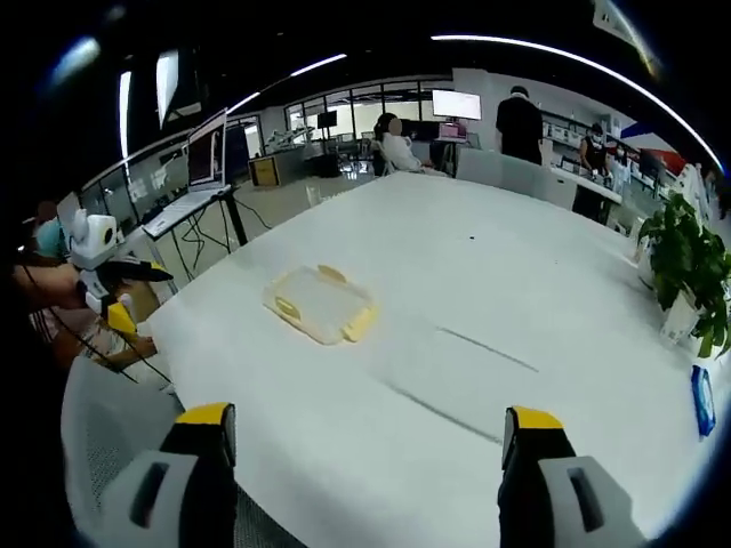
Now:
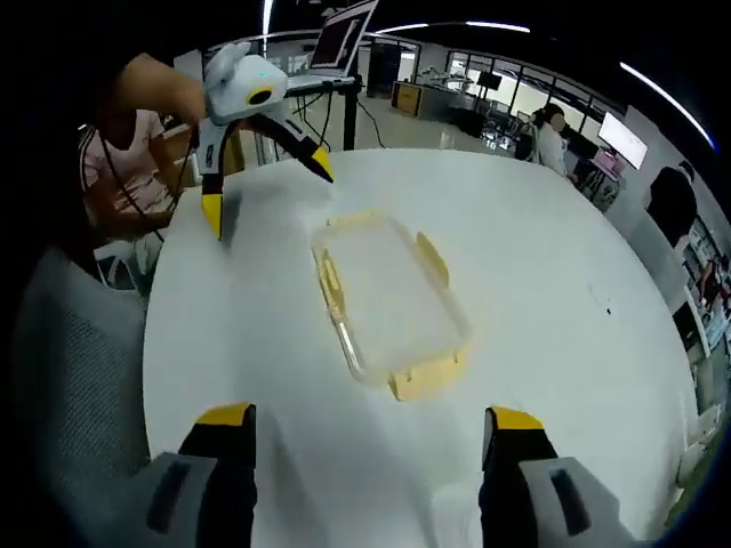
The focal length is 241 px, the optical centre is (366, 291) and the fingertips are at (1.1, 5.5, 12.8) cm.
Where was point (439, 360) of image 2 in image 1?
[362, 313]
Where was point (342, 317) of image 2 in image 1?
[301, 323]
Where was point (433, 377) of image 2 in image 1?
[364, 323]
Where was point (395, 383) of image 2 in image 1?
[347, 334]
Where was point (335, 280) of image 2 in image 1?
[289, 305]
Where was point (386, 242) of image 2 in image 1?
[304, 280]
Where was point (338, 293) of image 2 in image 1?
[294, 311]
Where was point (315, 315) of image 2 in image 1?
[285, 331]
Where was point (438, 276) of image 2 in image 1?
[337, 281]
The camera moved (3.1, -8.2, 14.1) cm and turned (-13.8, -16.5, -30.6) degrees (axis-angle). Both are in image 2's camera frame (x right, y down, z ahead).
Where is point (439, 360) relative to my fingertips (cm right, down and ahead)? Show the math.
Match in image 1: (362, 313)
Lens distortion: small
With the camera's turn undone = (362, 313) rotated by (13.8, 16.5, 30.6) degrees = (435, 270)
Disparity in y = 270 − 360 = -90 px
Pixels from centre = 270 − 291 = -21 px
Depth = (focal length × move down − pixels from centre × move ahead) ÷ disparity = (241 × (-8.2) − (-21) × 14.1) ÷ (-90) = (-1976.2 − (-296.1)) ÷ (-90) = -1680.1 ÷ (-90) = 18.7 cm
Right of the camera ≈ 6.0 cm
Down from the camera ≈ 5.7 cm
From the fingertips = (right, down, depth) − fingertips = (6.0, 5.7, 18.7) − (1.1, 5.5, 12.8) = (4.9, 0.2, 5.9) cm
Between the fingers? no
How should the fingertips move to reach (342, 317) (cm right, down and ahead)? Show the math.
Match in image 1: (301, 323)
Lens distortion: small
With the camera's turn undone = (301, 323) rotated by (13.8, 16.5, 30.6) degrees = (377, 248)
Disparity in y = 248 − 317 = -69 px
Pixels from centre = 248 − 291 = -43 px
Depth = (focal length × move down − pixels from centre × move ahead) ÷ disparity = (241 × (-8.2) − (-43) × 14.1) ÷ (-69) = (-1976.2 − (-606.3)) ÷ (-69) = -1369.9 ÷ (-69) = 19.9 cm
Right of the camera = (x − centre x) × depth ÷ focal length = (342 − 366) × 19.9 ÷ 241 = -2.0 cm
Down from the camera = (y − centre y) × depth ÷ focal length = (317 − 291) × 19.9 ÷ 241 = 2.1 cm
From the fingertips = (right, down, depth) − fingertips = (-2.0, 2.1, 19.9) − (1.1, 5.5, 12.8) = (-3.1, -3.4, 7.1) cm
Between the fingers? no
